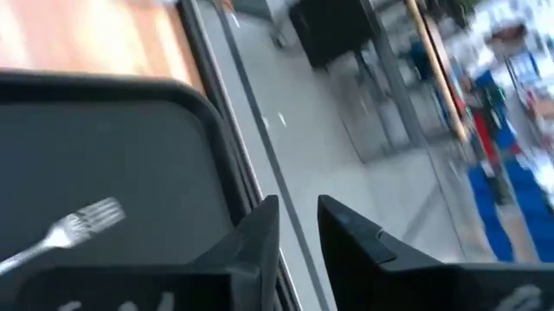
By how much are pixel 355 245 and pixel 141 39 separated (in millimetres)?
371

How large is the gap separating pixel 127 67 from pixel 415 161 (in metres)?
3.310

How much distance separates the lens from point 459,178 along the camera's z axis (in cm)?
306.9

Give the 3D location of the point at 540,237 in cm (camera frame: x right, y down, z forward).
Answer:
(227.9, 69.1, 238.6)

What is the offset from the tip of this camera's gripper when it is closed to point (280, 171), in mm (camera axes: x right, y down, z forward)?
(20, 70, 1588)

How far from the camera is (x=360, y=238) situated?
0.236 feet

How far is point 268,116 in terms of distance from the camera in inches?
69.08

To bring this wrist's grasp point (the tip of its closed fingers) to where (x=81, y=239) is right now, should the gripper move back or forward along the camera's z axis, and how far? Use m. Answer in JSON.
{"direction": "forward", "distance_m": 0.143}

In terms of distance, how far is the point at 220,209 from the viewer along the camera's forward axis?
0.366 metres

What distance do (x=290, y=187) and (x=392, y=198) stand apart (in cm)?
129.9

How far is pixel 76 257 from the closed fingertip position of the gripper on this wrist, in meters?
0.244

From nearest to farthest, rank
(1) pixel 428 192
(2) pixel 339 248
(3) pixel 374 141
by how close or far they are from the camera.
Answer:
1. (2) pixel 339 248
2. (3) pixel 374 141
3. (1) pixel 428 192

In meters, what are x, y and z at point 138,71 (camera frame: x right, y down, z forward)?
(-0.163, -0.102, 0.330)

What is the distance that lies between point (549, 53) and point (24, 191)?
335.8 cm

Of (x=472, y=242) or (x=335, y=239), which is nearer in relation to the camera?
(x=335, y=239)

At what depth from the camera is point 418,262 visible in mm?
60

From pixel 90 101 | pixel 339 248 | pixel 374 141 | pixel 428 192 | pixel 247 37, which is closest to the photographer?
pixel 339 248

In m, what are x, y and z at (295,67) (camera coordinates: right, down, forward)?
(0.148, -0.667, 2.089)

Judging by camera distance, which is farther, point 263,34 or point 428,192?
point 428,192

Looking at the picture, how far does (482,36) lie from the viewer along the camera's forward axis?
2.504 m

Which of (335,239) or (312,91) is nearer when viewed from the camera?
(335,239)

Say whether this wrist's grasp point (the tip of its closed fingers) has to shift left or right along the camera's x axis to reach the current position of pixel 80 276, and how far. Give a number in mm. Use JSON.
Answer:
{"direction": "left", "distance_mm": 35}

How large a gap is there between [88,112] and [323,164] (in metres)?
1.788

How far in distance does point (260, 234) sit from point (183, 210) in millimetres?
281

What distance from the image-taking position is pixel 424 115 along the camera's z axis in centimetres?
236.3

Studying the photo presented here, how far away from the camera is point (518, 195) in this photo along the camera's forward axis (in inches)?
97.34

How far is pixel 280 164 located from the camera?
170.5 centimetres
